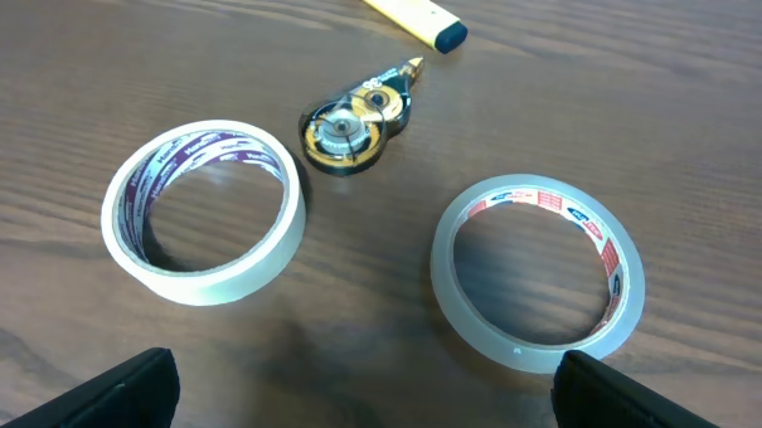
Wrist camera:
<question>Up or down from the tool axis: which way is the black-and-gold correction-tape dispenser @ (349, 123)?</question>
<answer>up</answer>
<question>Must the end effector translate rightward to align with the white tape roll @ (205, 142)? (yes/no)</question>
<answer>no</answer>
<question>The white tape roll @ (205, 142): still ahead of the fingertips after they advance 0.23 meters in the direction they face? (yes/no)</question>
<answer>no</answer>
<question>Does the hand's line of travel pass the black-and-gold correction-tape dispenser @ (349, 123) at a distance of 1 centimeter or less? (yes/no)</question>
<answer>no</answer>
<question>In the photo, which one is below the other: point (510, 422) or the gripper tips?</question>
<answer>point (510, 422)</answer>
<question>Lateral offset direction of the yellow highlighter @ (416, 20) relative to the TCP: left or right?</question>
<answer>right</answer>
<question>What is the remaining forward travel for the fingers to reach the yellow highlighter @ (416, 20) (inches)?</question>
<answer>9.0</answer>
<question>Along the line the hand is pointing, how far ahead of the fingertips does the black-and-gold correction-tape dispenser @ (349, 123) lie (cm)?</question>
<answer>15.2</answer>
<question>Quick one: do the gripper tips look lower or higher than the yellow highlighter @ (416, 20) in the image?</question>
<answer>lower</answer>
